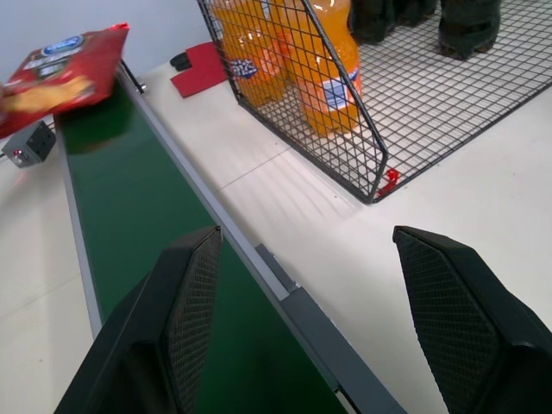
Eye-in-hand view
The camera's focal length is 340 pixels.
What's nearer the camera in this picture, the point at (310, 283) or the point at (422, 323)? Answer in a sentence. Of the point at (310, 283) and the point at (422, 323), the shallower in depth is the point at (422, 323).
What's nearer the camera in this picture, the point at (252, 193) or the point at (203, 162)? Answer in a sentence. Of the point at (252, 193) and the point at (203, 162), the shallower in depth is the point at (252, 193).
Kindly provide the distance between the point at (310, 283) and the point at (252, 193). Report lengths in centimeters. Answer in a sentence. The 3D distance between the point at (310, 283) and the point at (252, 193) comes to 11.7 cm.
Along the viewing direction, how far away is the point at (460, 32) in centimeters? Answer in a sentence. Measured from the camera, the point at (460, 32) is 36.0 cm away.
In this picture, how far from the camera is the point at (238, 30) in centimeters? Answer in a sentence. The picture puts the point at (238, 30) at a depth of 35.9 cm.
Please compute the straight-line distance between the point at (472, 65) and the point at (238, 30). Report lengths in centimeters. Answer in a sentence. The point at (238, 30) lies at a distance from the point at (472, 65) of about 26.0 cm.
